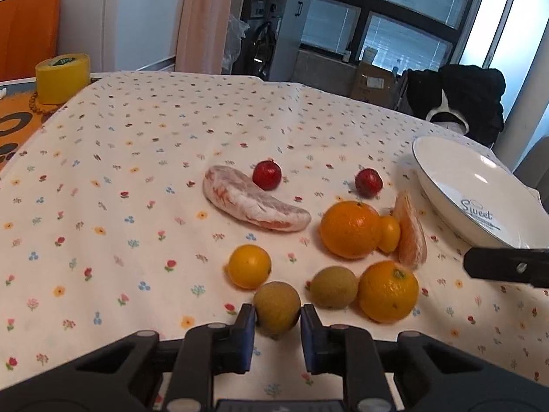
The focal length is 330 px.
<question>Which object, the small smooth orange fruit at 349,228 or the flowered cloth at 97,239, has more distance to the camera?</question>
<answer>Looks like the small smooth orange fruit.</answer>
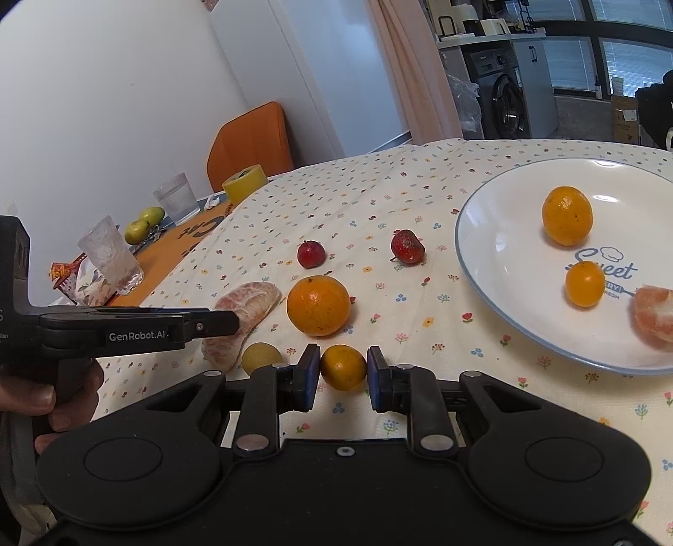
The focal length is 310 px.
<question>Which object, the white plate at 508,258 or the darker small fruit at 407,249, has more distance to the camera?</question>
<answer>Looks like the darker small fruit.</answer>
